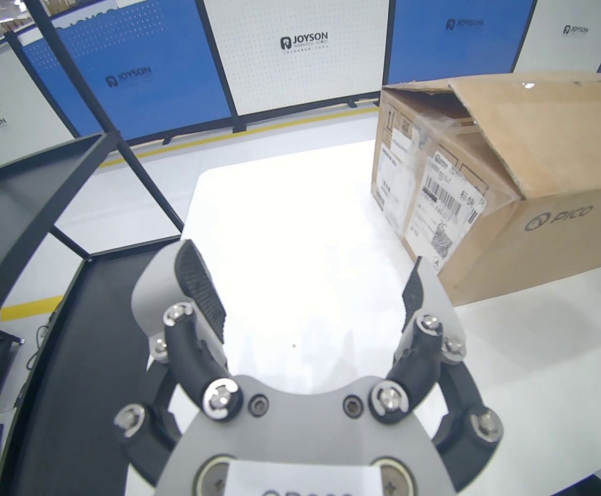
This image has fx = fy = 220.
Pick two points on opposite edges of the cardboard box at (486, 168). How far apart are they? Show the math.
Real size ≈ 22.1 cm
Opposite edges: (486, 75), (486, 298)
Size in the image = 298 − 75 = 223 px
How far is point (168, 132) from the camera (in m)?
2.15
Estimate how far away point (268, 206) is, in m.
0.41
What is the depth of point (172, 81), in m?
1.85
